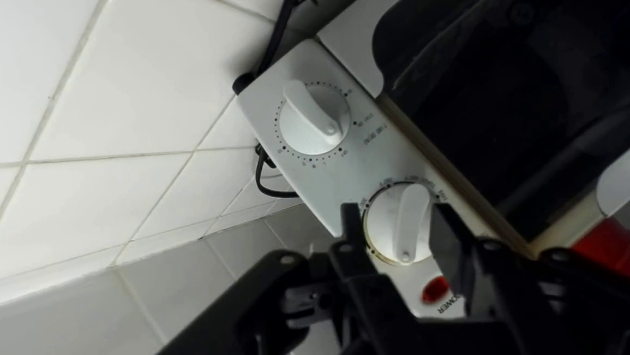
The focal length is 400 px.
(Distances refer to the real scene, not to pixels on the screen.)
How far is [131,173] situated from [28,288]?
0.12 metres

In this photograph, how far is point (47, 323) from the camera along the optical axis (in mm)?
285

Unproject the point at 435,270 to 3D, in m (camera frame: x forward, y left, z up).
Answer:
(0.193, -0.058, -0.045)

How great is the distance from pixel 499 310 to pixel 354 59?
0.535 ft

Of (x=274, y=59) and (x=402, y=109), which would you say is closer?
(x=402, y=109)

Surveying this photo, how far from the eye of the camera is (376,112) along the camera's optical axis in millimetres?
213

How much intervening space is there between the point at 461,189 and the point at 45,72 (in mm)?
193

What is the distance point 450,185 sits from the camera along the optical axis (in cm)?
20.1

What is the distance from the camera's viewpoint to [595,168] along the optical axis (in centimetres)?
19.8

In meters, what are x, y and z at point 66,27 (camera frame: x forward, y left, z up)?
(0.154, 0.094, 0.057)

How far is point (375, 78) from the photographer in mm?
217

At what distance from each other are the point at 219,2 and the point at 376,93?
0.297 ft

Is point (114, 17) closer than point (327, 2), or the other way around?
point (114, 17)

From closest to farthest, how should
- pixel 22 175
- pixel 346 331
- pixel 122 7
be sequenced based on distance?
pixel 346 331 → pixel 122 7 → pixel 22 175

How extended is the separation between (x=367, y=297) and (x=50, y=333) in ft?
0.93

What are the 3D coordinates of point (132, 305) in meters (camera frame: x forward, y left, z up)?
(0.333, 0.150, -0.105)

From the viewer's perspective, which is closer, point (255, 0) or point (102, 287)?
point (255, 0)

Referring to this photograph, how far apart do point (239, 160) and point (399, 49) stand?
0.17m

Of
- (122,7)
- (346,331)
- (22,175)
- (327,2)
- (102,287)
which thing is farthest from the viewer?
(102,287)

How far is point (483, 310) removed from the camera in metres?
0.11

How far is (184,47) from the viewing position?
0.20m

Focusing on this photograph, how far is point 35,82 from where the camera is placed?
16.3 centimetres

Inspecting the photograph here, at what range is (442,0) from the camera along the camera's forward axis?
23.1cm
